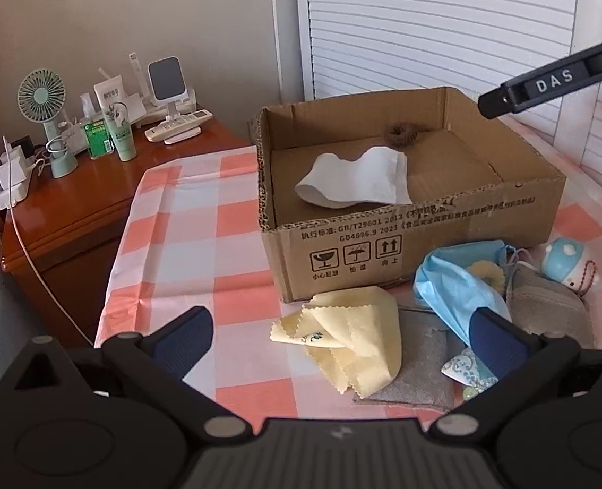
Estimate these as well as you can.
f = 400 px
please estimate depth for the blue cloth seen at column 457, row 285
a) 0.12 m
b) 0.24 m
b
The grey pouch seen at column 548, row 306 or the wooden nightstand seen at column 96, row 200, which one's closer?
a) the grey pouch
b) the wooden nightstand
a
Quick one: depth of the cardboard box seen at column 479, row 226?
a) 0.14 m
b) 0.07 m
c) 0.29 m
c
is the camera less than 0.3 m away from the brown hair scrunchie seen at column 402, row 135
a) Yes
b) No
b
